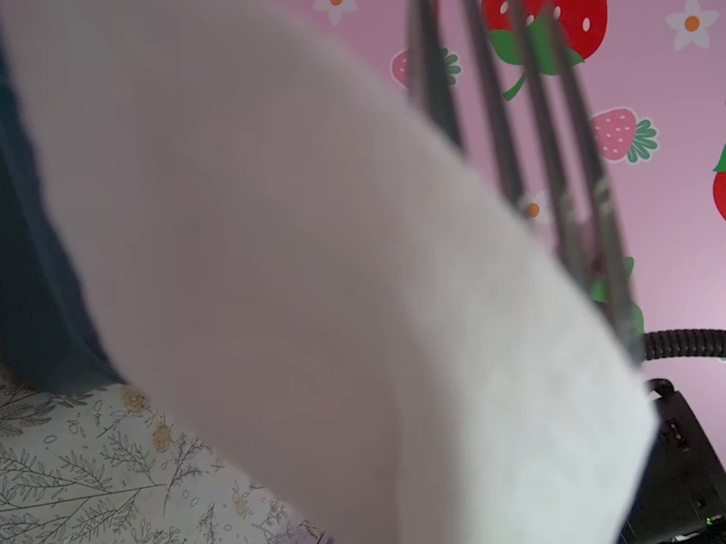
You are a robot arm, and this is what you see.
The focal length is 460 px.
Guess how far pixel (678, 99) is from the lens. Approximately 54.5 centimetres.
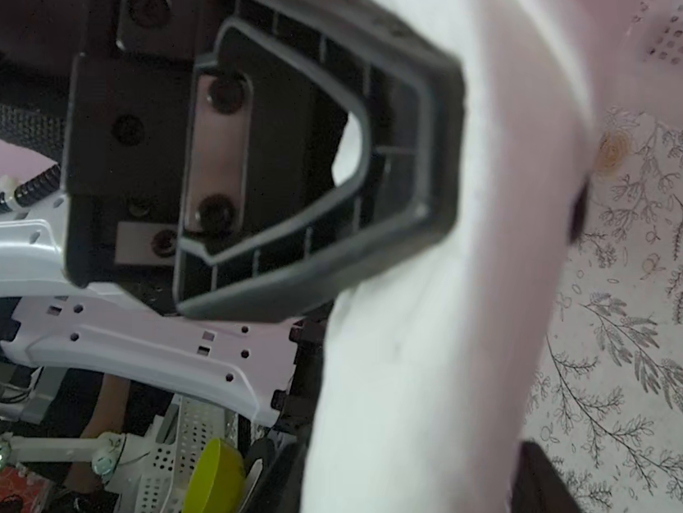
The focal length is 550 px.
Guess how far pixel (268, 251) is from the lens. Approximately 8.8 centimetres.
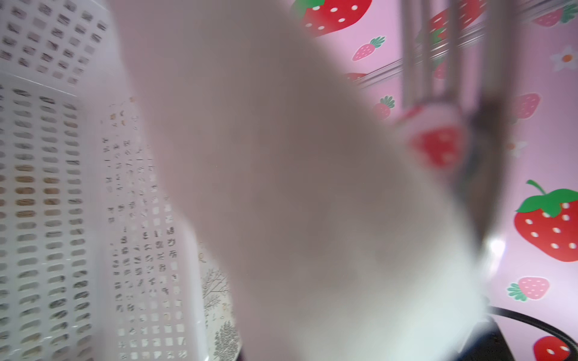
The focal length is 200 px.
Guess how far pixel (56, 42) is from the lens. Approximately 18.5 centimetres.
